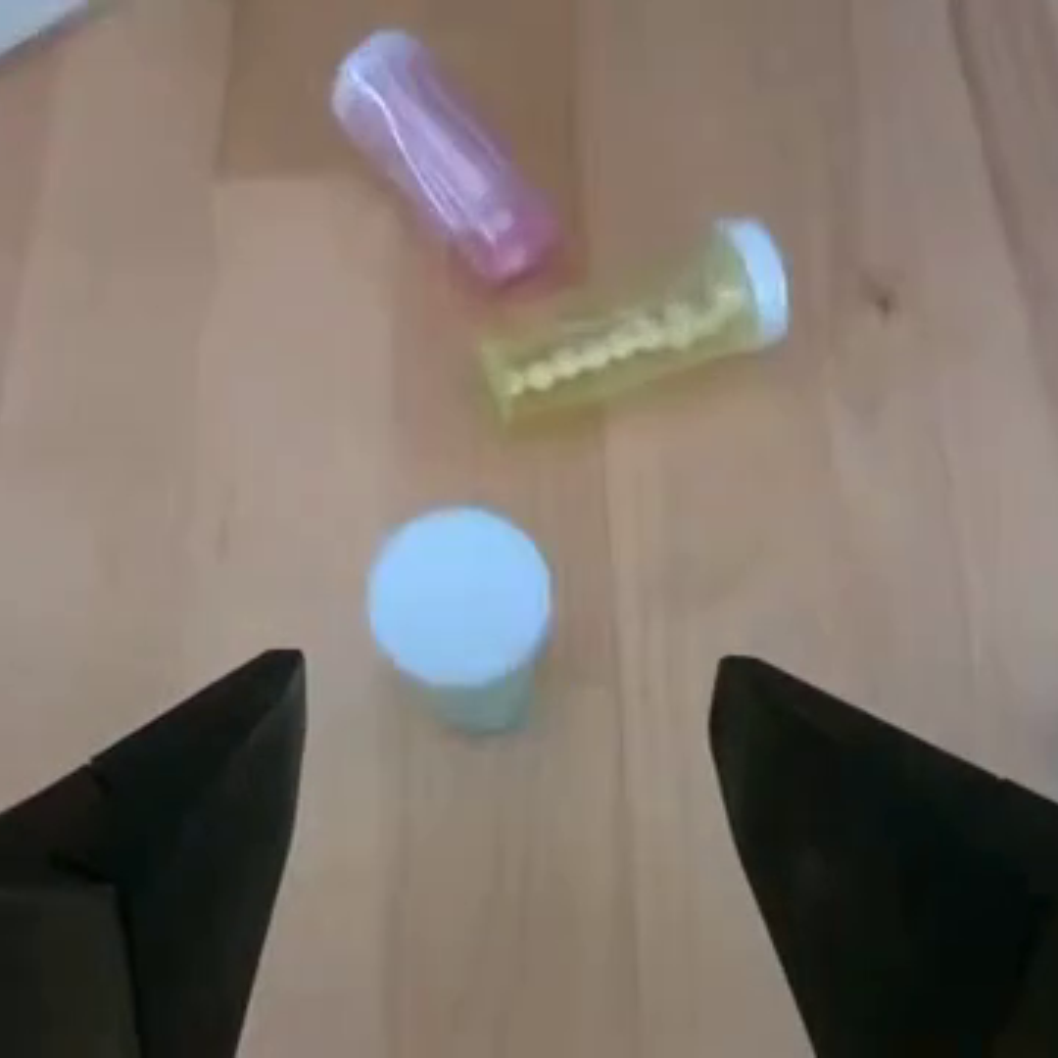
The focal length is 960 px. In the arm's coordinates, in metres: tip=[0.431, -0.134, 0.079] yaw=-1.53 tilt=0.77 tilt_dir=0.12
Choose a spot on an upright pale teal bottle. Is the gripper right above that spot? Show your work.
Upright pale teal bottle: at (462, 615)
Where the gripper would land: (512, 809)
Gap right in the picture ≈ -0.006 m
Gap up in the picture ≈ 0.017 m
Picture right, in the arm's axes = (cos(yaw), sin(yaw)) = (cos(-1.53), sin(-1.53)) = (0.041, -0.999)
Picture up, in the arm's axes = (-sin(yaw), cos(yaw)) = (0.999, 0.041)
Move = gap right × picture right + gap up × picture up = -0.006 × (0.041, -0.999) + 0.017 × (0.999, 0.041) = (0.017, 0.007) m
Target = tip + move = (0.431, -0.134) + (0.017, 0.007) = (0.448, -0.127) m
Distance to move = √(0.017² + 0.007²) = 0.018 m
Lined up (within 0.02 m)? 0.018 < 0.02, so yes
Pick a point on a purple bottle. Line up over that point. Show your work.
Purple bottle: at (439, 157)
Where the gripper would land: (512, 809)
Gap right in the picture ≈ -0.011 m
Gap up in the picture ≈ 0.143 m
Picture right, in the arm's axes = (cos(yaw), sin(yaw)) = (cos(-1.53), sin(-1.53)) = (0.041, -0.999)
Picture up, in the arm's axes = (-sin(yaw), cos(yaw)) = (0.999, 0.041)
Move = gap right × picture right + gap up × picture up = -0.011 × (0.041, -0.999) + 0.143 × (0.999, 0.041) = (0.142, 0.017) m
Target = tip + move = (0.431, -0.134) + (0.142, 0.017) = (0.573, -0.117) m
Distance to move = √(0.142² + 0.017²) = 0.143 m
Lined up before moving (within 0.02 m)? 0.143 ≥ 0.02, so no
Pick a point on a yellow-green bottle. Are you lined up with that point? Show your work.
Yellow-green bottle: at (633, 333)
Where the gripper would land: (512, 809)
Gap right in the picture ≈ 0.029 m
Gap up in the picture ≈ 0.094 m
Picture right, in the arm's axes = (cos(yaw), sin(yaw)) = (cos(-1.53), sin(-1.53)) = (0.041, -0.999)
Picture up, in the arm's axes = (-sin(yaw), cos(yaw)) = (0.999, 0.041)
Move = gap right × picture right + gap up × picture up = 0.029 × (0.041, -0.999) + 0.094 × (0.999, 0.041) = (0.095, -0.025) m
Target = tip + move = (0.431, -0.134) + (0.095, -0.025) = (0.526, -0.159) m
Distance to move = √(0.095² + (-0.025)²) = 0.098 m
Lined up (within 0.02 m)? 0.098 ≥ 0.02, so no
